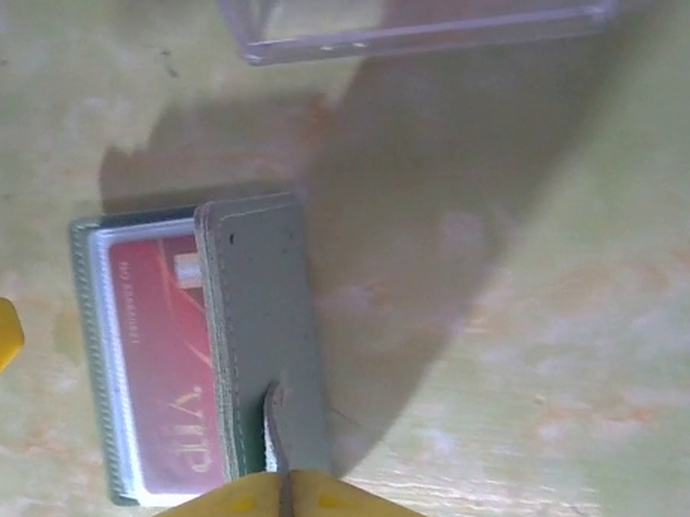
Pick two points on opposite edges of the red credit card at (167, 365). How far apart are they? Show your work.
Physical span ≈ 8.8 cm
Endpoints: (152, 239), (183, 493)
Apparent span = √((183 − 152)² + (493 − 239)²) = 256 px
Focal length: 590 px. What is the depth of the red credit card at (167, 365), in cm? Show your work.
Depth = focal length × physical span ÷ apparent span = 590 × 8.8 ÷ 256 = 20.3 cm
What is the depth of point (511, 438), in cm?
18.0
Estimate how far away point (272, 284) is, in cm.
15.7
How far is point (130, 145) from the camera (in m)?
0.200
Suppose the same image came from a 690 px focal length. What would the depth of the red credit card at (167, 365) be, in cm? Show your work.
Depth = focal length × physical span ÷ apparent span = 690 × 8.8 ÷ 256 = 23.7 cm
